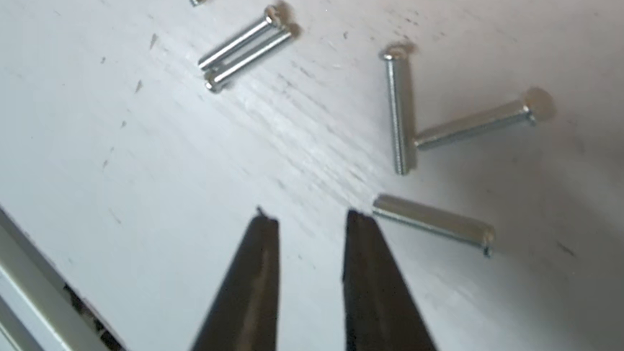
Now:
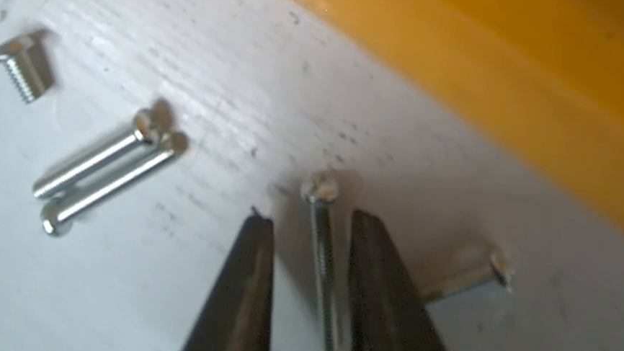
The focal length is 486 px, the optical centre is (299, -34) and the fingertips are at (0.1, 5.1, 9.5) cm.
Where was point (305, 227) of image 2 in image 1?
[382, 81]
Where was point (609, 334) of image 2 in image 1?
[619, 163]
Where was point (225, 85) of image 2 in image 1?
out of view
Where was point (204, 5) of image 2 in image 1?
out of view
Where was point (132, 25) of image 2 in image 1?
out of view
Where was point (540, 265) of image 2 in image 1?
[559, 108]
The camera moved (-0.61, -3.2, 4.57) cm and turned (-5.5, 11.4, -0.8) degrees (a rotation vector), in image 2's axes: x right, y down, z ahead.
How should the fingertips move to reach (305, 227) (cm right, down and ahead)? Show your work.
Match in image 1: (382, 81)
Lens distortion: small
Corrected for the turn = (382, 81) rotated by (5.5, -11.4, 0.8) degrees = (283, 32)
Disparity in y = 32 - 227 = -195 px
Pixels from centre = 32 - (-34) = 66 px
Depth = (focal length * move down - pixels from centre * move ahead) / disparity = (486 * (-3.2) - 66 * 4.57) / (-195) = (-1555.2 - 301.62) / (-195) = -1856.82 / (-195) = 9.5 cm
Right of the camera ~ 0.1 cm
Down from the camera ~ 4.8 cm
From the fingertips = (right, down, depth) - fingertips = (0.1, 4.8, 9.5) - (0.1, 5.1, 9.5) = (0.0, -0.3, 0.0) cm
Is that point where the fingertips would close? yes
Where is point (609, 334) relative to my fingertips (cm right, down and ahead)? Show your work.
Match in image 1: (619, 163)
Lens distortion: small
Corrected for the turn = (619, 163) rotated by (5.5, -11.4, 0.8) degrees = (486, 98)
Disparity in y = 98 - 334 = -236 px
Pixels from centre = 98 - (-34) = 132 px
Depth = (focal length * move down - pixels from centre * move ahead) / disparity = (486 * (-3.2) - 132 * 4.57) / (-236) = (-1555.2 - 603.24) / (-236) = -2158.44 / (-236) = 9.1 cm
Right of the camera ~ 5.9 cm
Down from the camera ~ 6.5 cm
From the fingertips = (right, down, depth) - fingertips = (5.9, 6.5, 9.1) - (0.1, 5.1, 9.5) = (5.8, 1.4, -0.4) cm
Is that point where the fingertips would close? no
